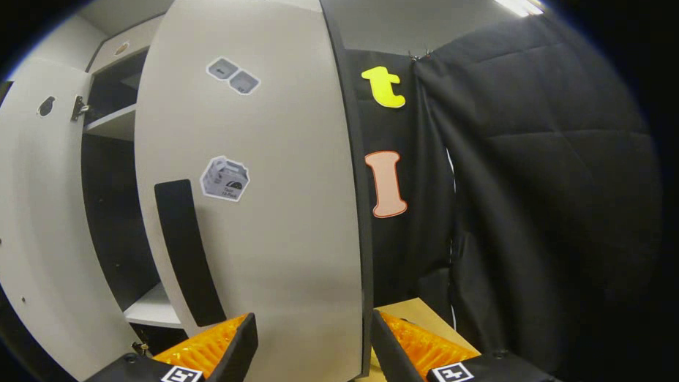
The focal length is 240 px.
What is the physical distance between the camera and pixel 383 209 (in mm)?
948

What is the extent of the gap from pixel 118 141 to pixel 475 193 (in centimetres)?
120.0

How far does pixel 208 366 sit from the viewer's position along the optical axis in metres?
0.06

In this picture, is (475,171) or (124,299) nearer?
(124,299)

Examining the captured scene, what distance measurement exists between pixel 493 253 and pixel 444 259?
25.9cm

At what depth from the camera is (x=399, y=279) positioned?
0.98 meters

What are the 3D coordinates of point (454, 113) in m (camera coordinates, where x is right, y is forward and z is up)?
(0.522, 0.915, 0.408)

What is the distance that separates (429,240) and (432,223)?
87mm

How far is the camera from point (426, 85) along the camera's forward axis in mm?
1067

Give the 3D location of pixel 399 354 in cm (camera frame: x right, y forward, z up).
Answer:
(3.1, 8.2, -8.4)

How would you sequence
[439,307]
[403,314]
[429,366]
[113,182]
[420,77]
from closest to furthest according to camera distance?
1. [429,366]
2. [113,182]
3. [403,314]
4. [439,307]
5. [420,77]

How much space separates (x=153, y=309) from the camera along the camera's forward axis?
29.3 cm

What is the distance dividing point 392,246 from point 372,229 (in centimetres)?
13.7

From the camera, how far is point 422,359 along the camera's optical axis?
0.07 meters

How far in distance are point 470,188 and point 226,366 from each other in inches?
40.45

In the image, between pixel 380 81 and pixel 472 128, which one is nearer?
pixel 472 128

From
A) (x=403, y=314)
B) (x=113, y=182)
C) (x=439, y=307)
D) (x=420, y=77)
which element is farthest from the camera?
(x=420, y=77)

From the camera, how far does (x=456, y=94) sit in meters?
0.88

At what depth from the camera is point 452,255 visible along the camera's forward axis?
37.49 inches

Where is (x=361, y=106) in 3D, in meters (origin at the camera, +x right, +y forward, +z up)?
(0.104, 0.960, 0.418)

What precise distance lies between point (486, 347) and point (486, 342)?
2.9 cm

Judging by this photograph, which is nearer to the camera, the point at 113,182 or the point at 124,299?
the point at 124,299

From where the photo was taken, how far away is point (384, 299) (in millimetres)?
944
